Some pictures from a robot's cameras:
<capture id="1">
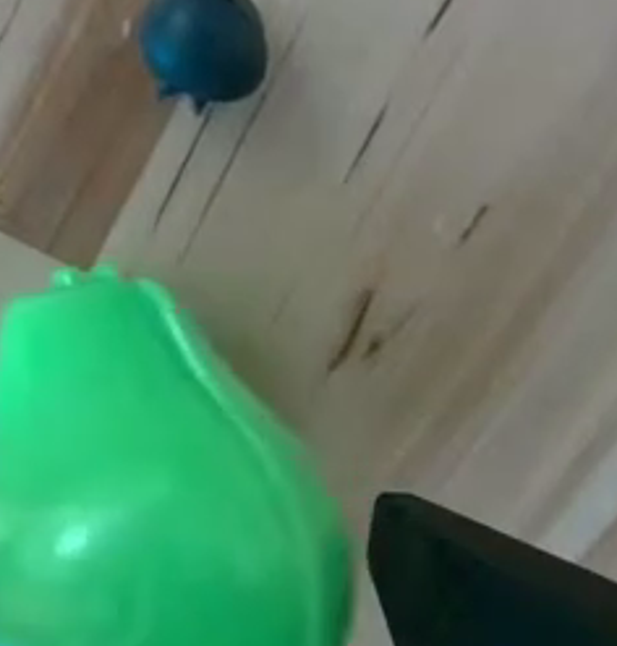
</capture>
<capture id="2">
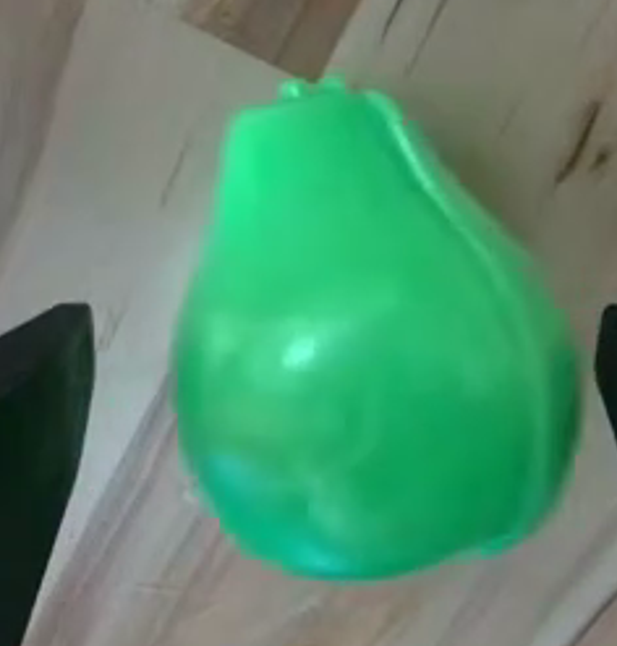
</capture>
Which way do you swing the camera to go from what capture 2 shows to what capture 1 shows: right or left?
right
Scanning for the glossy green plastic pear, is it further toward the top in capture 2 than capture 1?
yes
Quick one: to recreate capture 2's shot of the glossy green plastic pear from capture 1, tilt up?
no
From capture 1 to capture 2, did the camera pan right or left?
left
